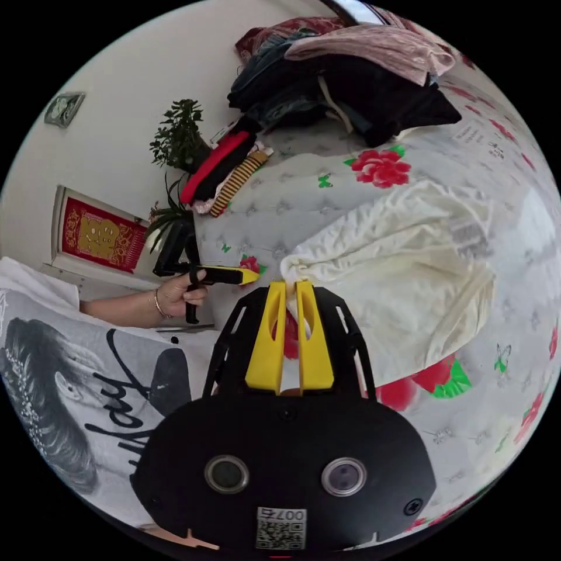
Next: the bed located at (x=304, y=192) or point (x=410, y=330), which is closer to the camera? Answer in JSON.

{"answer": "point (x=410, y=330)"}

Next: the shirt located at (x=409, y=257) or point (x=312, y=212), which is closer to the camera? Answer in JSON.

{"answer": "shirt located at (x=409, y=257)"}

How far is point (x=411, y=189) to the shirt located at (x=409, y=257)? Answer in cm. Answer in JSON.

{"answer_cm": 16.5}

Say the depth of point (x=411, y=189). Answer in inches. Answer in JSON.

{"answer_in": 9.6}

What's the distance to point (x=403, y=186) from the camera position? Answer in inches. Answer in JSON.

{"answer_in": 10.2}

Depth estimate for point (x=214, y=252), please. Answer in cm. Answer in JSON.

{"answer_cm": 54.3}

